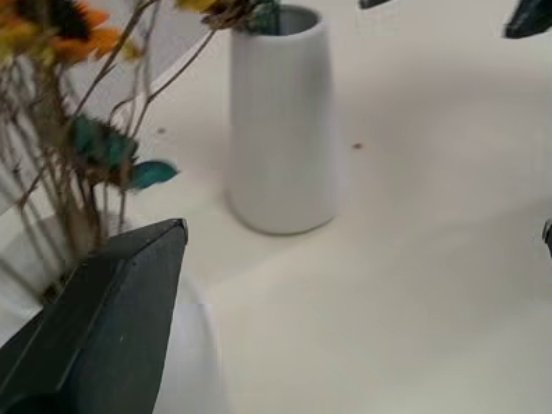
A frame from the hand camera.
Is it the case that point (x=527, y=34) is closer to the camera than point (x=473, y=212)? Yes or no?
Yes.
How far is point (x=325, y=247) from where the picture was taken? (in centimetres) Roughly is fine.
Roughly 37 centimeters.
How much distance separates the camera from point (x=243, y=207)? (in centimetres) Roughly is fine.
Roughly 37 centimeters.
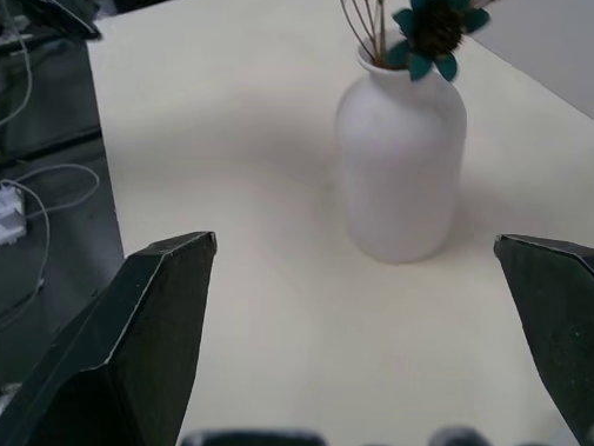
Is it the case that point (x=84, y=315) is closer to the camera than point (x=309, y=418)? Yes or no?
Yes.
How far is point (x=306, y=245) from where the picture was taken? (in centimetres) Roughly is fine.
Roughly 34 centimeters.
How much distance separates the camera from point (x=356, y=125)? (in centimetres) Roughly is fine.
Roughly 26 centimeters.
